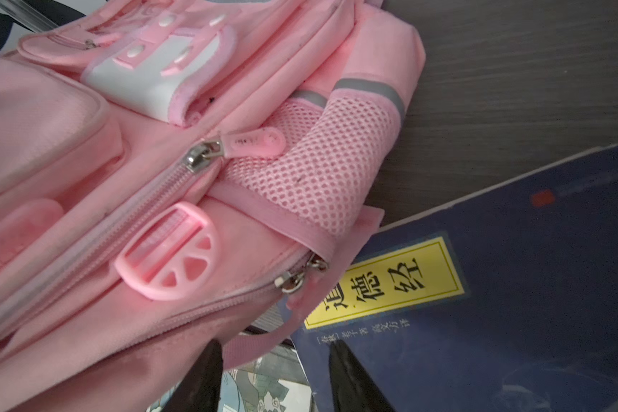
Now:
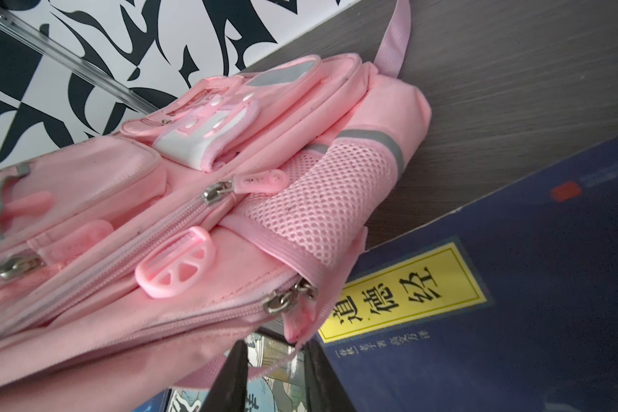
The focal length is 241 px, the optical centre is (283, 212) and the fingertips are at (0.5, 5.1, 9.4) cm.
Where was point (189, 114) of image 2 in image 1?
[128, 35]
